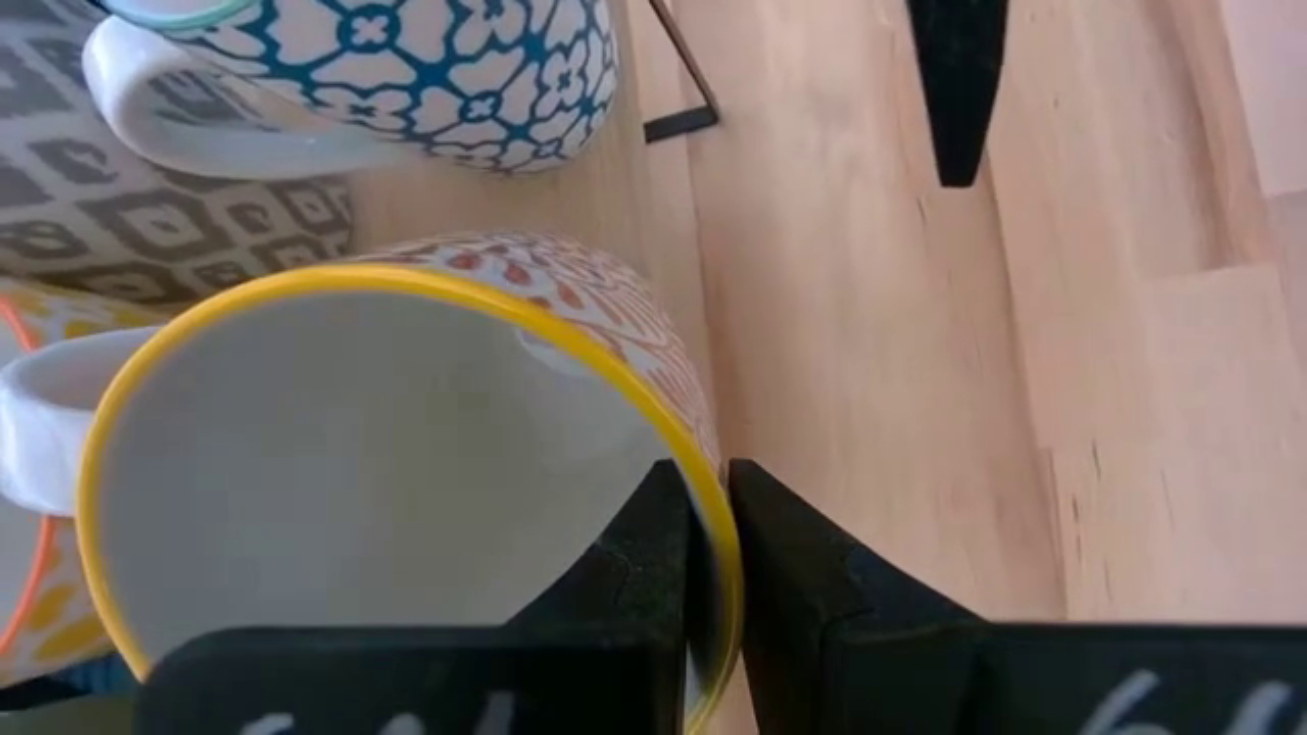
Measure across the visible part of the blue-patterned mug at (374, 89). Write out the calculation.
Physical size ≈ 12.1 cm
Edges: (92, 89), (613, 89)
Apparent size = 613 - 92 = 521 px
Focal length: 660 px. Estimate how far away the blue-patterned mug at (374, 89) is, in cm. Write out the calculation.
Distance from the camera = focal length * physical size / apparent size = 660 * 12.1 / 521 = 15.3 cm
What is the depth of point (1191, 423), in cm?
26.4
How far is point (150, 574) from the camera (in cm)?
9.8
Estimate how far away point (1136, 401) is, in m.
0.272
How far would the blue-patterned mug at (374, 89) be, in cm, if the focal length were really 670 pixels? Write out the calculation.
Distance from the camera = focal length * physical size / apparent size = 670 * 12.1 / 521 = 15.6 cm
